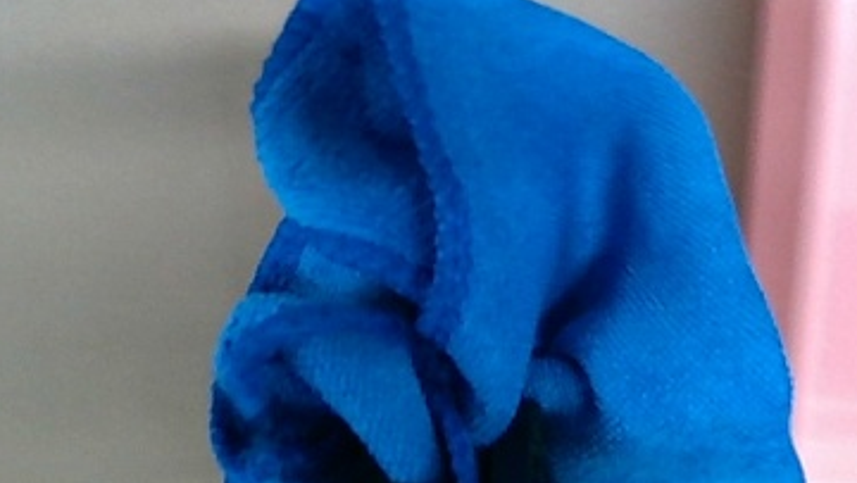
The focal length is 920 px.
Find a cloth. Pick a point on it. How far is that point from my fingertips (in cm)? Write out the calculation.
Where the fingertips would meet: at (456, 450), depth ≈ 16.4 cm
Cloth: at (508, 229), depth ≈ 15.1 cm
Ahead = object depth - fingertip depth = 15.1 - 16.4 = -1.3 cm
Right of the fingertips ≈ 0.9 cm
Down from the fingertips ≈ -4.1 cm
Straight-line distance = √(ahead² + right² + down²) = √((-1.3)² + 0.9² + (-4.1)²) = 4.4 cm
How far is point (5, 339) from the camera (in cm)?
36.1
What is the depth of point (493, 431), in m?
0.146
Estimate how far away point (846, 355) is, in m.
0.353
